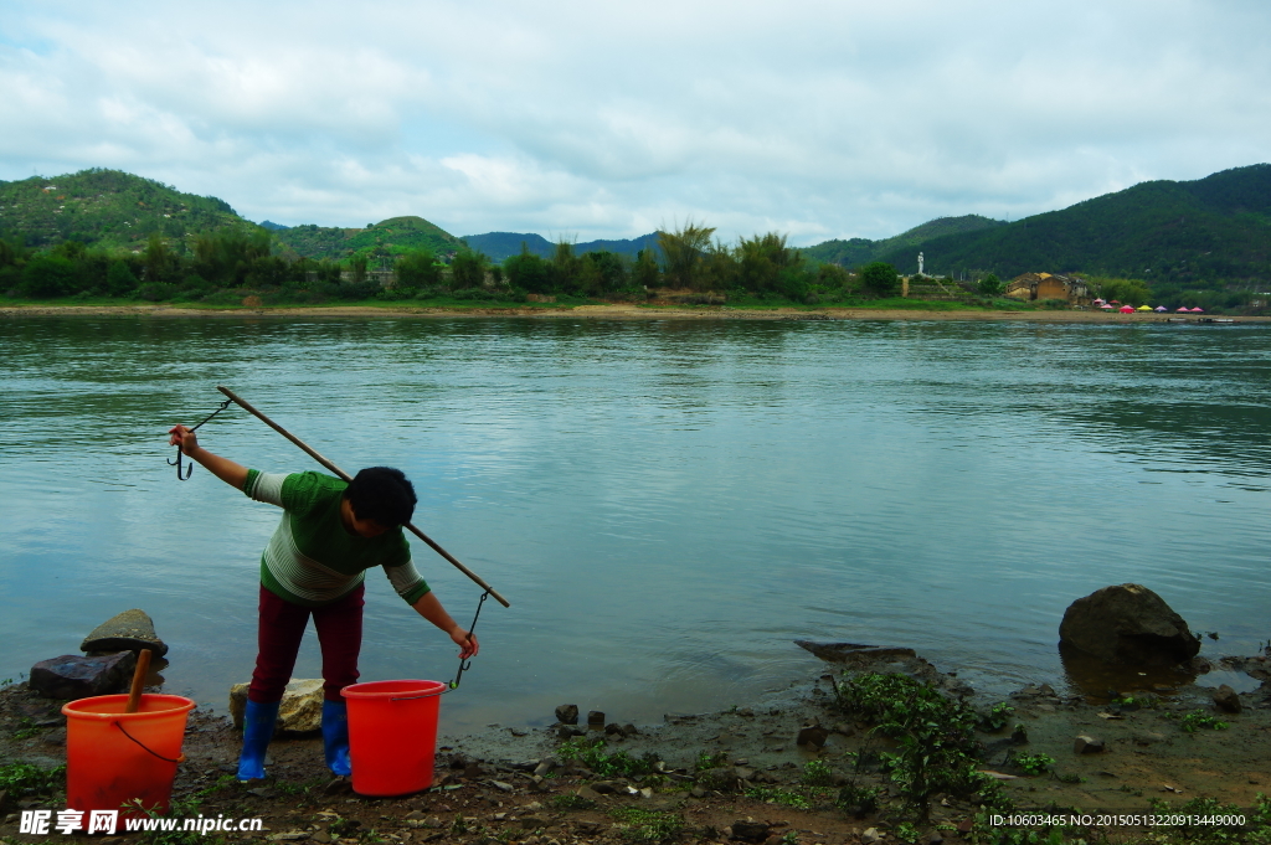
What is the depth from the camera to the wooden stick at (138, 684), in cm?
412.1
